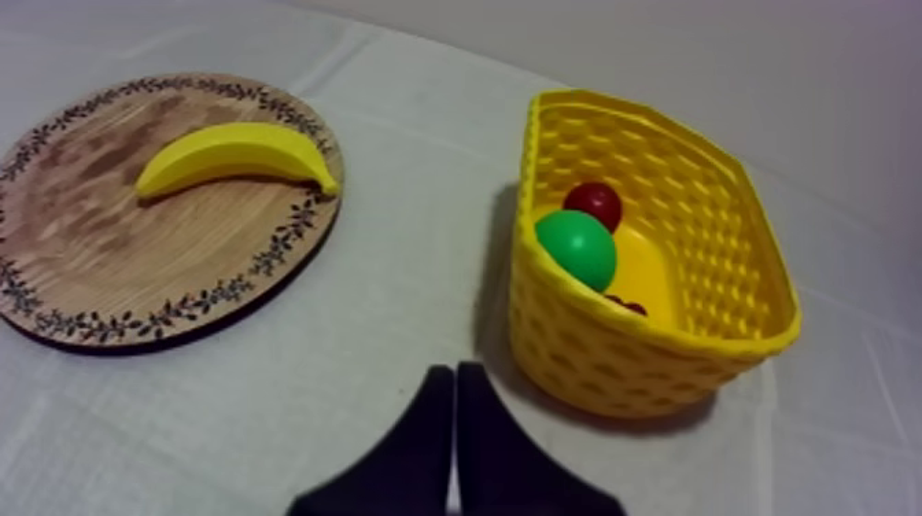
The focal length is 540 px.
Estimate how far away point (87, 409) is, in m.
0.223
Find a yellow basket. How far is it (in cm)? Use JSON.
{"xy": [629, 364], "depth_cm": 25.2}
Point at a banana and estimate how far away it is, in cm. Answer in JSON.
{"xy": [242, 147], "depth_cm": 34.4}
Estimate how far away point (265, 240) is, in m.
0.323
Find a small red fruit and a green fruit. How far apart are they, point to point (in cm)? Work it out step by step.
Small red fruit: pixel (593, 199), depth ≈ 38.9 cm
Green fruit: pixel (574, 236), depth ≈ 33.2 cm
Difference in the image plane ≈ 4.0 cm
Depth difference = 38.9 - 33.2 = 5.7 cm
Distance = √(difference in the image plane² + depth difference²) = √(4.0² + 5.7²) = 7.0 cm
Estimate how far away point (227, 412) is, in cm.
25.0
